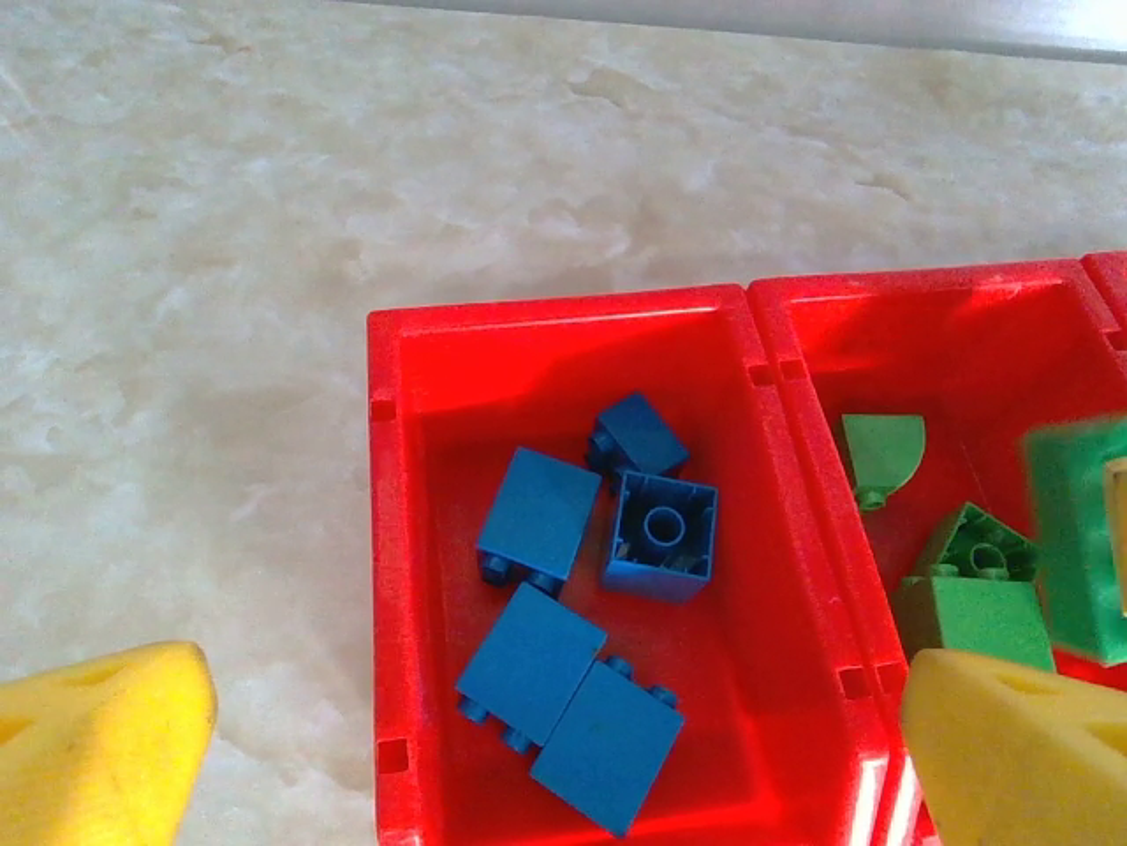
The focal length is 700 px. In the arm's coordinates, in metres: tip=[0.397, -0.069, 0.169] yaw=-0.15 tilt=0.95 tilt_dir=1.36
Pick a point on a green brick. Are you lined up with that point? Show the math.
Green brick: at (1078, 529)
Going straight down, the gripper lands at: (517, 744)
Error right in the image ≈ 0.144 m
Error up in the image ≈ 0.049 m
Image right, in the arm's axes = (cos(yaw), sin(yaw)) = (cos(-0.15), sin(-0.15)) = (0.989, -0.149)
Image up, in the arm's axes = (-sin(yaw), cos(yaw)) = (0.149, 0.989)
Move = error right × image right + error up × image up = 0.144 × (0.989, -0.149) + 0.049 × (0.149, 0.989) = (0.150, 0.027) m
New position = tip + move = (0.397, -0.069) + (0.150, 0.027) = (0.547, -0.042) m
Length of the move = √(0.150² + 0.027²) = 0.152 m
Lined up (within 0.02 m)? 0.152 ≥ 0.02, so no
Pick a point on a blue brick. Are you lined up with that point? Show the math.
Blue brick: at (522, 677)
Going straight down, the gripper lands at: (517, 744)
Error right in the image ≈ 0.000 m
Error up in the image ≈ 0.018 m
Image right, in the arm's axes = (cos(yaw), sin(yaw)) = (cos(-0.15), sin(-0.15)) = (0.989, -0.149)
Image up, in the arm's axes = (-sin(yaw), cos(yaw)) = (0.149, 0.989)
Move = error right × image right + error up × image up = 0.000 × (0.989, -0.149) + 0.018 × (0.149, 0.989) = (0.003, 0.018) m
New position = tip + move = (0.397, -0.069) + (0.003, 0.018) = (0.400, -0.051) m
Length of the move = √(0.003² + 0.018²) = 0.018 m
Lined up (within 0.02 m)? 0.018 < 0.02, so yes
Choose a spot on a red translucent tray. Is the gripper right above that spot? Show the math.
Red translucent tray: at (784, 665)
Going straight down, the gripper lands at: (517, 744)
Error right in the image ≈ 0.075 m
Error up in the image ≈ 0.020 m
Image right, in the arm's axes = (cos(yaw), sin(yaw)) = (cos(-0.15), sin(-0.15)) = (0.989, -0.149)
Image up, in the arm's axes = (-sin(yaw), cos(yaw)) = (0.149, 0.989)
Move = error right × image right + error up × image up = 0.075 × (0.989, -0.149) + 0.020 × (0.149, 0.989) = (0.077, 0.009) m
New position = tip + move = (0.397, -0.069) + (0.077, 0.009) = (0.474, -0.060) m
Length of the move = √(0.077² + 0.009²) = 0.078 m
Lined up (within 0.02 m)? 0.078 ≥ 0.02, so no
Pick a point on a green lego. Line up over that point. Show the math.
Green lego: at (883, 441)
Going straight down, the gripper lands at: (517, 744)
Error right in the image ≈ 0.129 m
Error up in the image ≈ 0.101 m
Image right, in the arm's axes = (cos(yaw), sin(yaw)) = (cos(-0.15), sin(-0.15)) = (0.989, -0.149)
Image up, in the arm's axes = (-sin(yaw), cos(yaw)) = (0.149, 0.989)
Move = error right × image right + error up × image up = 0.129 × (0.989, -0.149) + 0.101 × (0.149, 0.989) = (0.143, 0.081) m
New position = tip + move = (0.397, -0.069) + (0.143, 0.081) = (0.540, 0.012) m
Length of the move = √(0.143² + 0.081²) = 0.164 m
Lined up to begin with (within 0.02 m)? 0.164 ≥ 0.02, so no
